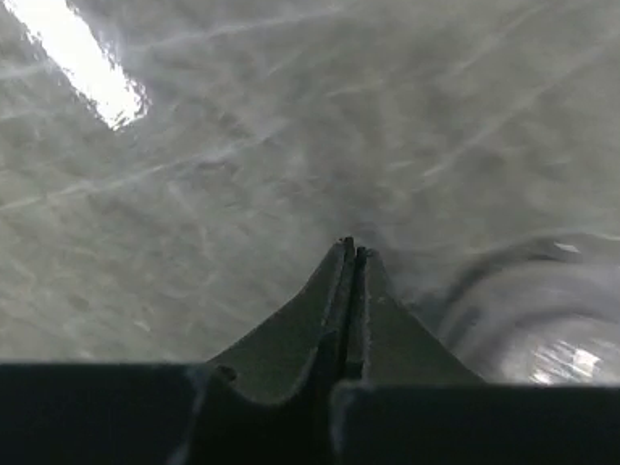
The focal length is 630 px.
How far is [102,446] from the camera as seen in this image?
0.03m

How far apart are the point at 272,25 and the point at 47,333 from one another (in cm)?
12.7

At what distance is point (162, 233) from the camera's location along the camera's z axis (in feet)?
0.70

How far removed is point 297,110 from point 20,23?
3.26 inches

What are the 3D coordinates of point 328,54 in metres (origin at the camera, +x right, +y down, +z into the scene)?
(0.006, -0.056, 0.195)

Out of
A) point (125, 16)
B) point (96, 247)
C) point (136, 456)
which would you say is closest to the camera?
point (136, 456)

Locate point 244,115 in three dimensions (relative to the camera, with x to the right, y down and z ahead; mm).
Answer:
(-20, -37, 201)

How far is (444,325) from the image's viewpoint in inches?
9.38

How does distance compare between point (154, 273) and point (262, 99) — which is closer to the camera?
point (262, 99)

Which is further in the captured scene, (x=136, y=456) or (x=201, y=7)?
(x=201, y=7)

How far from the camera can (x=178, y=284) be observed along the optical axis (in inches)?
8.73

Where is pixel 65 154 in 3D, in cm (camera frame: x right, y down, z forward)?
(-7.4, -2.4, 20.1)

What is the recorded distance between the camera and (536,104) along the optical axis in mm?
207

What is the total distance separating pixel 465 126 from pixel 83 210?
0.13 meters

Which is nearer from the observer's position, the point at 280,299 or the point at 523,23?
the point at 523,23

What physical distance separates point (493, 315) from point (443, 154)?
0.07 metres

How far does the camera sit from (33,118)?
0.20 meters

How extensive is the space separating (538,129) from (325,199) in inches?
3.06

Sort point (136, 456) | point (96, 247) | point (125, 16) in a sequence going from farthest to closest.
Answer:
point (96, 247) → point (125, 16) → point (136, 456)

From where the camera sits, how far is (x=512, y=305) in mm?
238

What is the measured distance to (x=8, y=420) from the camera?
35mm

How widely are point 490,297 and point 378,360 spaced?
164 mm

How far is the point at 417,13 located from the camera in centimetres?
19.2
